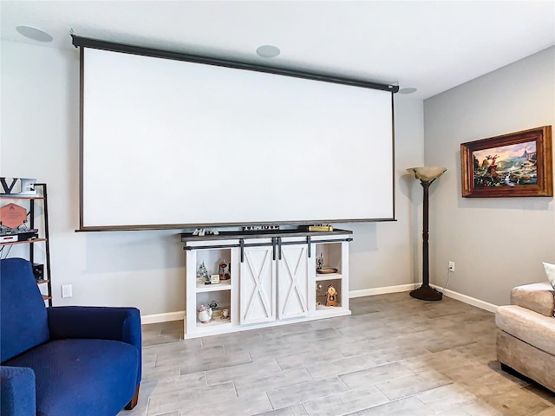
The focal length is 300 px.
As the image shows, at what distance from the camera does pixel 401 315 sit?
10.8ft

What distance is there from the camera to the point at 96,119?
2623mm

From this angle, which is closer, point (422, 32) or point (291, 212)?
point (422, 32)

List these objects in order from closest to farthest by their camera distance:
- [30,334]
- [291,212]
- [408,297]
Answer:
[30,334] < [291,212] < [408,297]

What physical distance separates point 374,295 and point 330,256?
936mm

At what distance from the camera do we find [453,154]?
383 centimetres

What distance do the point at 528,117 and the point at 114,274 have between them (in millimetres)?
4475

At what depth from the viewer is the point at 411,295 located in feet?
12.9

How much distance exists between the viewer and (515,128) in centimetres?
311

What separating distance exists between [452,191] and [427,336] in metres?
1.99

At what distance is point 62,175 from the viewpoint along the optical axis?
9.27 ft

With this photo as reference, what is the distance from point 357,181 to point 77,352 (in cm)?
300

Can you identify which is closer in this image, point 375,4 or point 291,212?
point 375,4

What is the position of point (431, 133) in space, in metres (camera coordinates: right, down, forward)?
(2.16, -1.04, 4.14)

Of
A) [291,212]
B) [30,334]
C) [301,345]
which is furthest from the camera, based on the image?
[291,212]

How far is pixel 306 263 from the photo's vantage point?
318 cm

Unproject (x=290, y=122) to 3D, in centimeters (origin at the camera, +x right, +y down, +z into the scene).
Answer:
(15, -93, 322)

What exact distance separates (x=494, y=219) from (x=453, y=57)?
182 cm

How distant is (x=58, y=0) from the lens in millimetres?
2139

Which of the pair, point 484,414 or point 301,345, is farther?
point 301,345

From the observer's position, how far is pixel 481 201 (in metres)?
3.48

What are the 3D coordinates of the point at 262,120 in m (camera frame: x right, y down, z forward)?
(-0.16, -0.93, 3.11)

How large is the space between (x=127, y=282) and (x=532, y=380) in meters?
3.47
